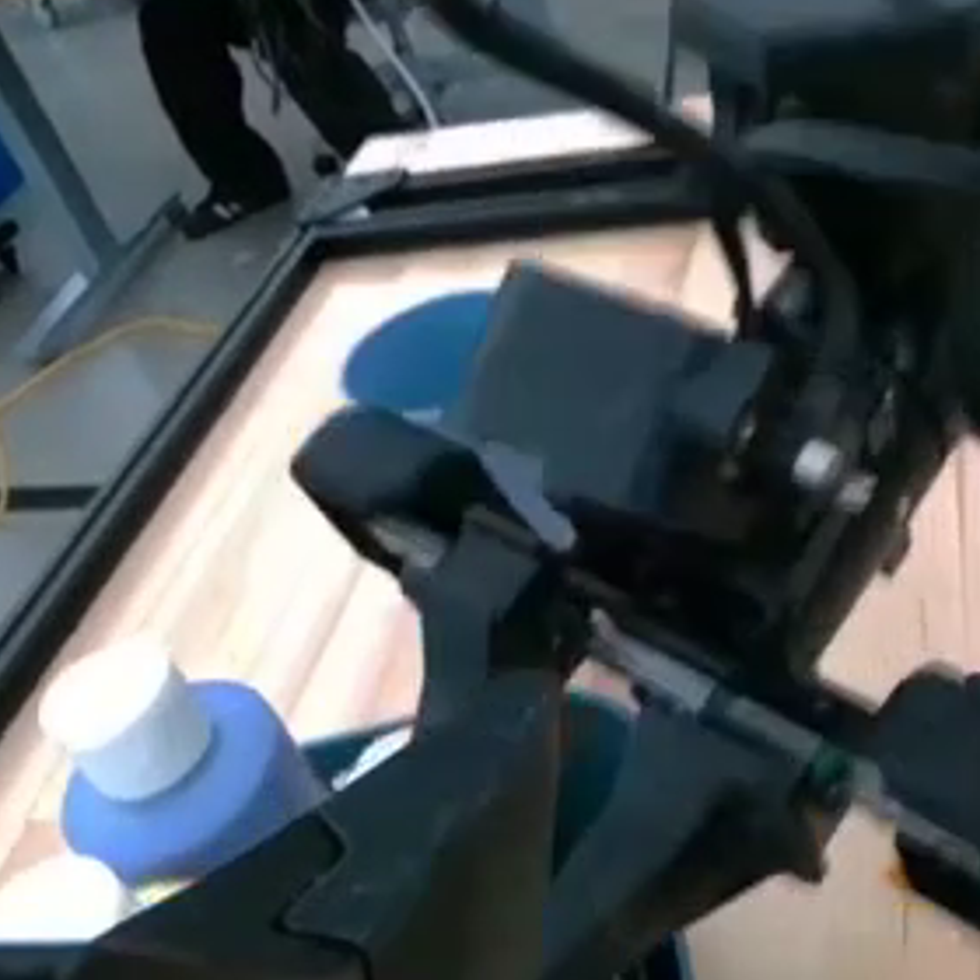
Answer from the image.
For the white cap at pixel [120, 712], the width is 2.7 cm.
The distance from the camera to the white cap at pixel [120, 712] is 22.5 cm.
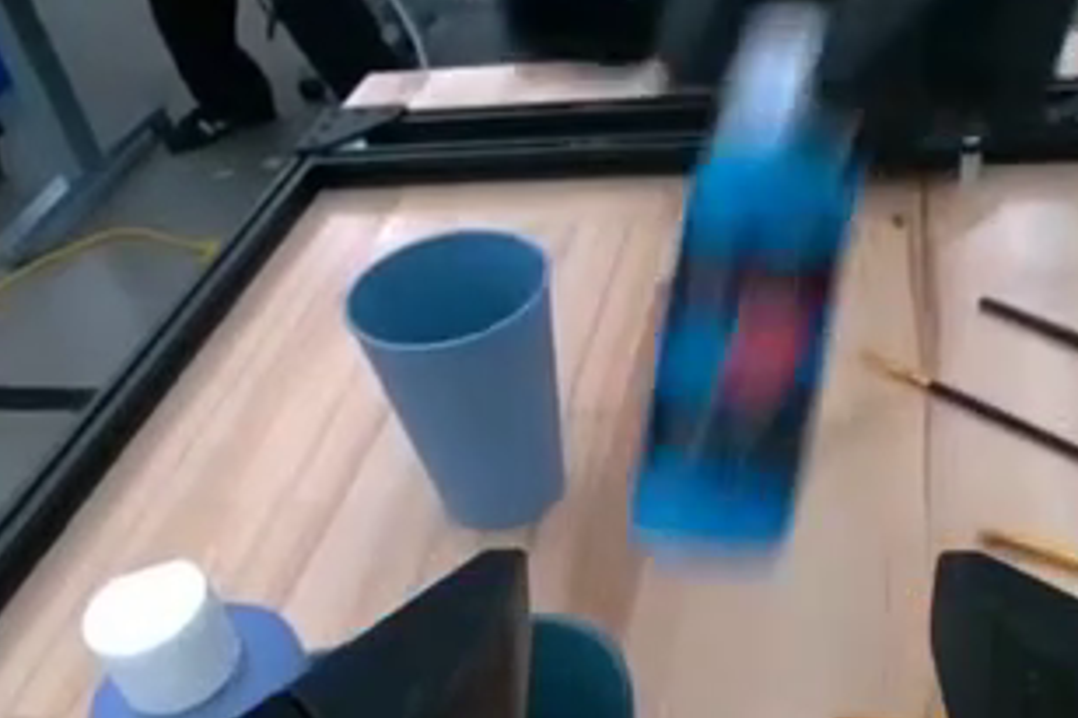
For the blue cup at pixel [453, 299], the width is 6.8 cm.
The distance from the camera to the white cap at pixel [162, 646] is 23.8 cm.
